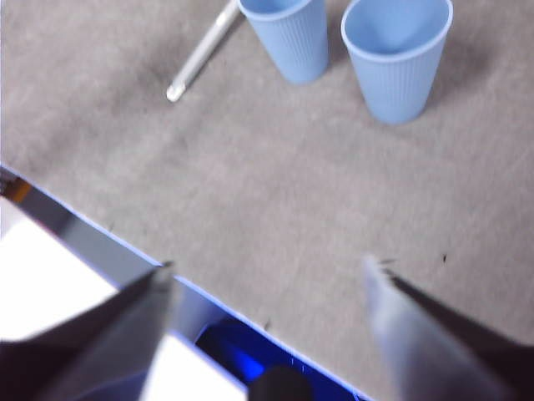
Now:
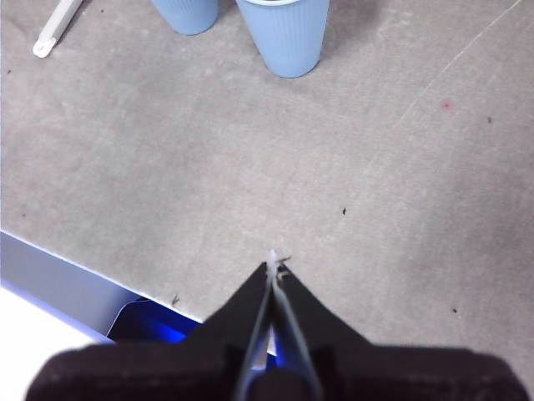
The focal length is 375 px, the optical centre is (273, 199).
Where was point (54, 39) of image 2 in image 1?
[184, 86]
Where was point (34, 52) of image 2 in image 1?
[167, 96]
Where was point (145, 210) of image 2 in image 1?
[247, 237]
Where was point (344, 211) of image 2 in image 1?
[444, 258]
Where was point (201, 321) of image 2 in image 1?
[290, 350]
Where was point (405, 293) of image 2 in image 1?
hidden
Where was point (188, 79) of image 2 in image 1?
[295, 123]
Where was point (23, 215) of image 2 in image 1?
[145, 232]
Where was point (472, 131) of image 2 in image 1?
out of view
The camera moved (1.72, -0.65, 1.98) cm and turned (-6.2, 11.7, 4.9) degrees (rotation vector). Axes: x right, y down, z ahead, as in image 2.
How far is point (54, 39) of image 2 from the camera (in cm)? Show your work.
Match in image 1: (184, 86)
Lens distortion: small
With the camera's turn undone = (184, 86) rotated by (6.2, -11.7, -4.9) degrees = (79, 42)
Disparity in x = 79 - 54 = 25 px
Pixels from centre = 79 - 273 = -194 px
Depth = (focal length · move right - pixels from centre · move ahead) / disparity = (375 · 1.72 - (-194) · 1.98) / 25 = (645 - (-384.12)) / 25 = 1029.12 / 25 = 41.2 cm
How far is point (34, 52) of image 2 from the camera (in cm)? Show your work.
Match in image 1: (167, 96)
Lens distortion: small
With the camera's turn undone = (167, 96) rotated by (6.2, -11.7, -4.9) degrees = (60, 54)
Disparity in x = 60 - 34 = 26 px
Pixels from centre = 60 - 273 = -213 px
Depth = (focal length · move right - pixels from centre · move ahead) / disparity = (375 · 1.72 - (-213) · 1.98) / 26 = (645 - (-421.74)) / 26 = 1066.74 / 26 = 41.0 cm
